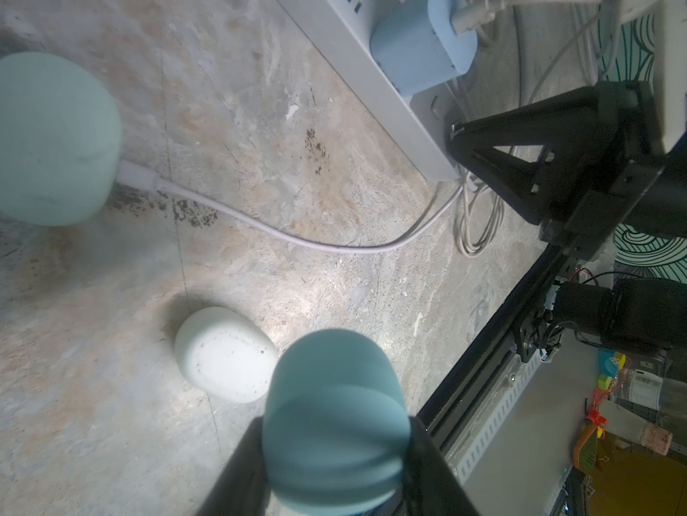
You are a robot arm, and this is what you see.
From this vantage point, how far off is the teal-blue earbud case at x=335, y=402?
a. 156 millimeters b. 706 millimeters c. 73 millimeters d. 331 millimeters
c
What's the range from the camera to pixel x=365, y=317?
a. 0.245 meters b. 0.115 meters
a
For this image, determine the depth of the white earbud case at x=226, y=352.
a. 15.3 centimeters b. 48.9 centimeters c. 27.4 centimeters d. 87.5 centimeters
a
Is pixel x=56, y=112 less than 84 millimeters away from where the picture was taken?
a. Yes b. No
b
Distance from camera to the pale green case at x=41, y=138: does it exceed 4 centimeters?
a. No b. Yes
b
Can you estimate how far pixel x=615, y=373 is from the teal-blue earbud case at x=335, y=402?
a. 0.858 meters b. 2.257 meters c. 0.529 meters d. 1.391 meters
a
